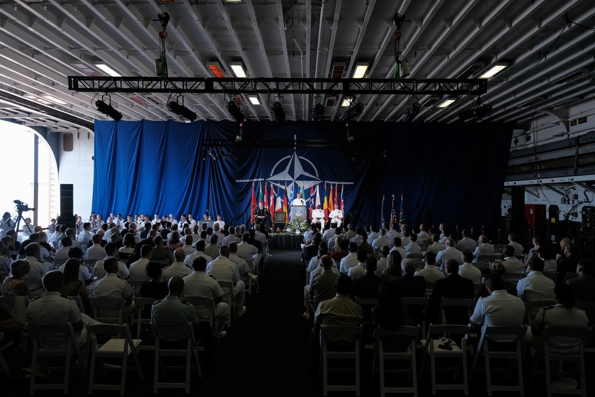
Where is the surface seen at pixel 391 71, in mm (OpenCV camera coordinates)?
(2882, -3916, 11016)

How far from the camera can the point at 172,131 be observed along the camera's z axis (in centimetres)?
1708

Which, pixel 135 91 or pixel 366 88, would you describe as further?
pixel 366 88

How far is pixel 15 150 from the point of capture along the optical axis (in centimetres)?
1923

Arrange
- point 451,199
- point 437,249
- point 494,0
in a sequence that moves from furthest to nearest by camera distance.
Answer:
point 451,199 > point 437,249 > point 494,0

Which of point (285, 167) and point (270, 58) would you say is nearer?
point (270, 58)

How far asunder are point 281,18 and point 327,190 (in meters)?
10.6

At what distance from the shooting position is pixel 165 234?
10.7 meters

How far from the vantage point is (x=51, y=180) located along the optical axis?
20.6 metres

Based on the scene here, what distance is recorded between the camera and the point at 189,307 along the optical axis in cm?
405

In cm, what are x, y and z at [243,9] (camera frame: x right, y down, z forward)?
(-113, -393, 745)

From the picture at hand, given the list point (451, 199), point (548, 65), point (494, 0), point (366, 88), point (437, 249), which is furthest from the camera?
point (451, 199)

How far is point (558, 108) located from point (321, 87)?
1016cm

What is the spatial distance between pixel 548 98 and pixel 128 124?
57.8 ft

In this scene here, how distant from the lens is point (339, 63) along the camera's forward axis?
10.1 meters

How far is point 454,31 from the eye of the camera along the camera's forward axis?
27.2 feet

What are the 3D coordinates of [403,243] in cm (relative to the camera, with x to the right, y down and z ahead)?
(291, 123, 988)

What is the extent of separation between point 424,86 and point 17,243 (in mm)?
12189

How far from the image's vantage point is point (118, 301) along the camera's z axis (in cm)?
474

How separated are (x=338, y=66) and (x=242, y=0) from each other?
174 inches

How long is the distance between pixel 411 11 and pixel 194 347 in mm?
7464

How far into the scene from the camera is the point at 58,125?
18.7 m

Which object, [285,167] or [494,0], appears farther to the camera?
[285,167]
